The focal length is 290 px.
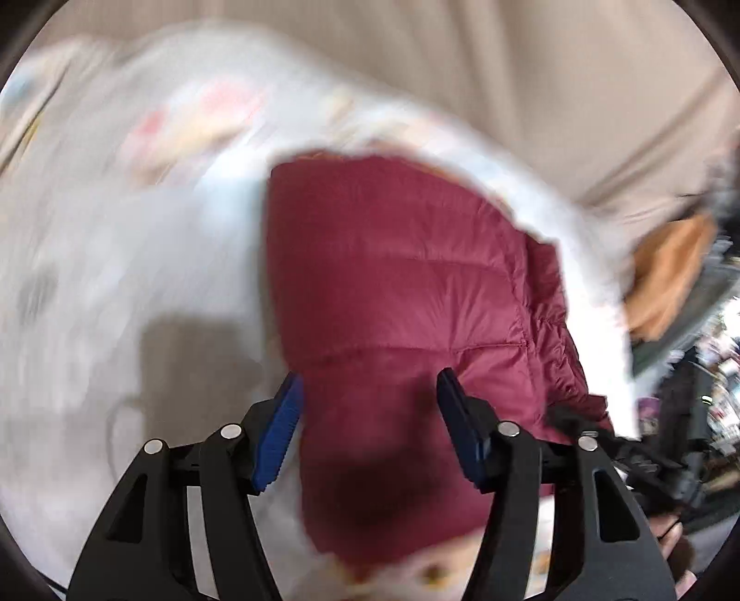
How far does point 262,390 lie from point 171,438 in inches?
3.50

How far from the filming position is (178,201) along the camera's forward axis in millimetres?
251

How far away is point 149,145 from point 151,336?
26.1 cm

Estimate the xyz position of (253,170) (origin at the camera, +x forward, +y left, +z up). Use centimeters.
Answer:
(30.3, 14.2, 16.4)

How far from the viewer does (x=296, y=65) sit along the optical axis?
1.166ft

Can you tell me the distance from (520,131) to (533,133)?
0.101 ft

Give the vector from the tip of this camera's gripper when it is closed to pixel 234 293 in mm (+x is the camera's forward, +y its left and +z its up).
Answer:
(112, 123, 45)

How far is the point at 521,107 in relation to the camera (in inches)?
15.43

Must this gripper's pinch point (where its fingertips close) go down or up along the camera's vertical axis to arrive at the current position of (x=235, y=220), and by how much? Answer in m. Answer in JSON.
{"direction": "up", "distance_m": 0.125}

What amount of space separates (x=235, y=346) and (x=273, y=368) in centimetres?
3.8

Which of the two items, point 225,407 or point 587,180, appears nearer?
point 225,407

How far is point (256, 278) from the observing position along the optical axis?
259 mm

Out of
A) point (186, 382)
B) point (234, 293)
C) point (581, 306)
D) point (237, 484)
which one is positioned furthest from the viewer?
point (581, 306)

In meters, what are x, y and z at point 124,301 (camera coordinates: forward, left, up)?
(0.188, 0.220, 0.002)

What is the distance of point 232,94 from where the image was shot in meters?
0.306

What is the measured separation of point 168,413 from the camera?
0.171 meters

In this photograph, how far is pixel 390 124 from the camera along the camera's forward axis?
0.423m

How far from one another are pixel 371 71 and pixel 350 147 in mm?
185

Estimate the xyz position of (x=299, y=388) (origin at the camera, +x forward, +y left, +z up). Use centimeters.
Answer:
(11.3, 2.9, -3.5)

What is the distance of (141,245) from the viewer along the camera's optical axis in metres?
0.215

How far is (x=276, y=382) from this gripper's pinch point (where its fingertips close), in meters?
0.125

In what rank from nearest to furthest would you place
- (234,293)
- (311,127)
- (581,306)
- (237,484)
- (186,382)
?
1. (237,484)
2. (186,382)
3. (234,293)
4. (311,127)
5. (581,306)

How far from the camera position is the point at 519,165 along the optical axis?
55.6 cm

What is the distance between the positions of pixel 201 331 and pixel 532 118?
25.37 inches

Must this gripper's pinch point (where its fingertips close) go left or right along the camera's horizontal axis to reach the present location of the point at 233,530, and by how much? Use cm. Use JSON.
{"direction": "left", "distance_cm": 2.8}

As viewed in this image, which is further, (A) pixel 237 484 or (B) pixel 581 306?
(B) pixel 581 306

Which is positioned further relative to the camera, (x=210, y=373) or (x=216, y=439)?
(x=210, y=373)
